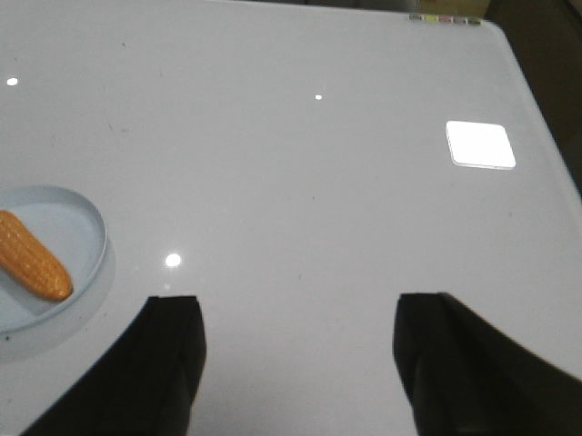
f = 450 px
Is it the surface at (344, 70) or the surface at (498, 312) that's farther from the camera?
The surface at (344, 70)

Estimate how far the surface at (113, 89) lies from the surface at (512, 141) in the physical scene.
Around 23.1 inches

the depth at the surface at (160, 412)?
Around 2.9 inches

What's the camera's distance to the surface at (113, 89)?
Around 26.3 inches

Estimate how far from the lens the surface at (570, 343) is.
Around 17.8 inches

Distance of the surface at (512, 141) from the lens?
Around 25.4 inches

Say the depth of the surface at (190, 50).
Around 29.4 inches

